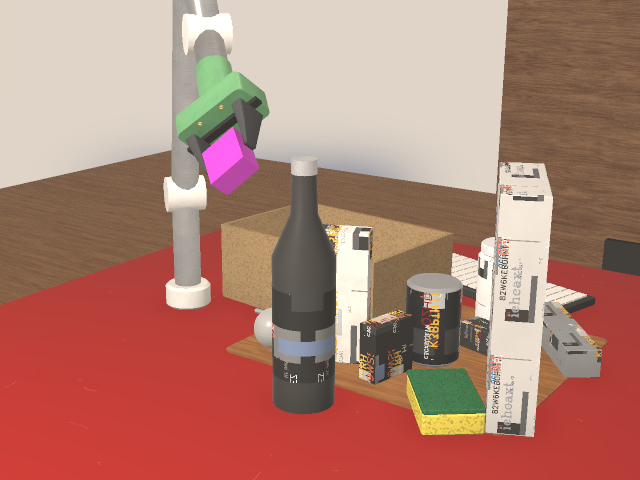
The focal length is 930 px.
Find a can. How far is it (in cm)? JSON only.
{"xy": [435, 318], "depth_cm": 121.6}
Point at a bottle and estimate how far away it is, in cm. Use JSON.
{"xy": [303, 302], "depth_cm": 107.0}
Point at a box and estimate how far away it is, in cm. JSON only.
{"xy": [569, 344], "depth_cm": 121.8}
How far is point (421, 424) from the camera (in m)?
1.057
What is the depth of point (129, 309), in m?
1.441
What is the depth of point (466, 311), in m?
1.440
